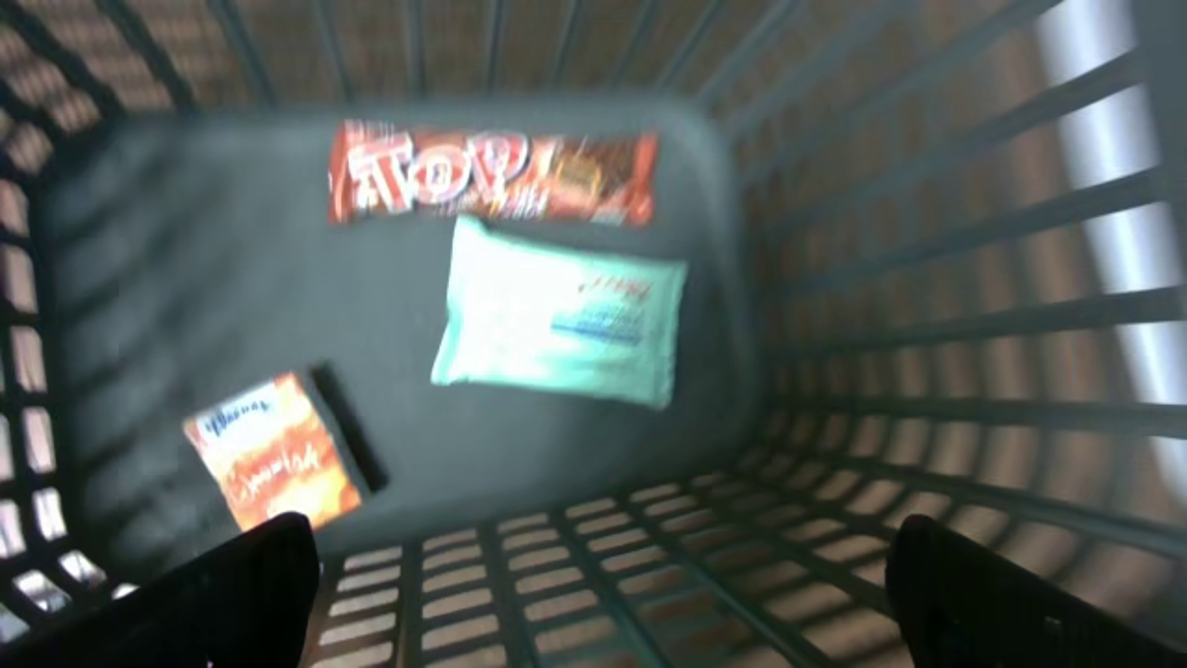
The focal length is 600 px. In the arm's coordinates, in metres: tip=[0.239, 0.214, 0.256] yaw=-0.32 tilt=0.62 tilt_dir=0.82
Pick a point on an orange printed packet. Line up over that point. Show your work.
Orange printed packet: pixel (262, 436)
Where the gripper would land: (470, 440)
Offset right in the image: about -0.096 m
Offset up in the image: about 0.003 m
Image right, in the arm's axes = (cos(yaw), sin(yaw)) = (cos(-0.32), sin(-0.32)) = (0.949, -0.315)
Image up, in the arm's axes = (-sin(yaw), cos(yaw)) = (0.315, 0.949)
Move = offset right * image right + offset up * image up = -0.096 * (0.949, -0.315) + 0.003 * (0.315, 0.949) = (-0.090, 0.033) m
Goal = tip + move = (0.239, 0.214) + (-0.090, 0.033) = (0.149, 0.247) m
Length of the move = sqrt((-0.090)^2 + 0.033^2) = 0.096 m
Already lined up (within 0.02 m)? 0.096 >= 0.02, so no
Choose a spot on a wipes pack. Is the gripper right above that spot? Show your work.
Wipes pack: pixel (562, 314)
Where the gripper would land: (470, 440)
Offset right in the image: about 0.044 m
Offset up in the image: about 0.066 m
Image right, in the arm's axes = (cos(yaw), sin(yaw)) = (cos(-0.32), sin(-0.32)) = (0.949, -0.315)
Image up, in the arm's axes = (-sin(yaw), cos(yaw)) = (0.315, 0.949)
Move = offset right * image right + offset up * image up = 0.044 * (0.949, -0.315) + 0.066 * (0.315, 0.949) = (0.063, 0.049) m
Goal = tip + move = (0.239, 0.214) + (0.063, 0.049) = (0.302, 0.263) m
Length of the move = sqrt(0.063^2 + 0.049^2) = 0.080 m
Lined up (within 0.02 m)? 0.080 >= 0.02, so no
